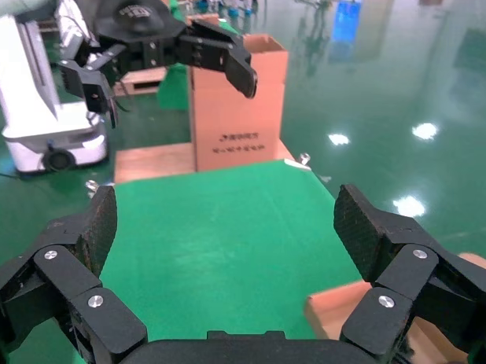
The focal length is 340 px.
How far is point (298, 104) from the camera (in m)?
2.418
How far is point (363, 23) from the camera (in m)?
4.098
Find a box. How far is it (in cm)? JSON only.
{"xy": [234, 120], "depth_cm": 140.9}
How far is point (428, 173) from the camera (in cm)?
173.6
